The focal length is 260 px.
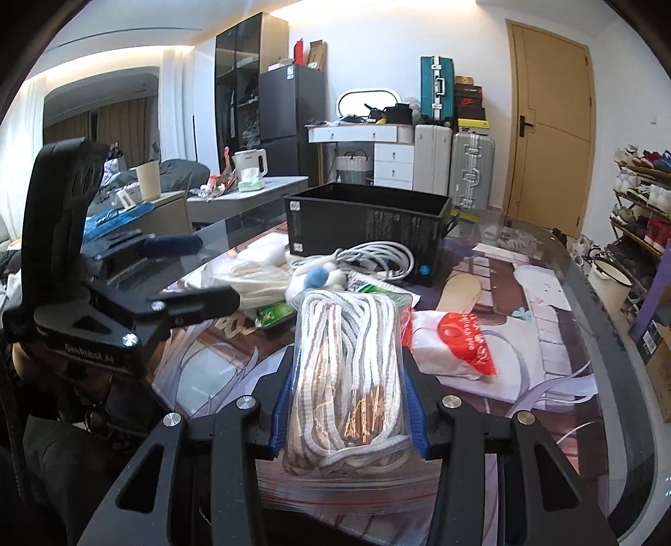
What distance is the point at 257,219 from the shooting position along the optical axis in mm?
479

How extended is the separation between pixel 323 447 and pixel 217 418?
39mm

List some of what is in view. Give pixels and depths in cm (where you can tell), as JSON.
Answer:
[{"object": "shoebox", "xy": [469, 100], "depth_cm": 150.0}, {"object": "red-and-white bag", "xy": [461, 340], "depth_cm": 15.7}, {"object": "glass table", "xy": [596, 335]}, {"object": "black box", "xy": [364, 227], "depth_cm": 25.4}]

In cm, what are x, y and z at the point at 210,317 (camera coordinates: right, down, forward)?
(-7.6, 1.5, 12.8)

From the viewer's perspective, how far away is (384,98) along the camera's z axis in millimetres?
1942

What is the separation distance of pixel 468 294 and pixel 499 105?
252.2cm

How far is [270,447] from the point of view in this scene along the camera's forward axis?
0.062 m

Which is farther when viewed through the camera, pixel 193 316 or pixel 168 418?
pixel 193 316

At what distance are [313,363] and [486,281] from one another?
241mm

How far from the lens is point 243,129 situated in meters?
2.385

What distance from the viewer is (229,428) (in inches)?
2.43

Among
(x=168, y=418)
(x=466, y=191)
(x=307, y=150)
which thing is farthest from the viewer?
(x=307, y=150)

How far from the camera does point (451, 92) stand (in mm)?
1464

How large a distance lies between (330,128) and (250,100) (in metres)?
1.136

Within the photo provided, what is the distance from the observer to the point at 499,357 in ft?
0.562

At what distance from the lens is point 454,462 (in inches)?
2.01

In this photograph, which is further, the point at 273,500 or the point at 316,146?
the point at 316,146

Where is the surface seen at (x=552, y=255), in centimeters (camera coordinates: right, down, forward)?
(36.3, -6.2, 34.9)
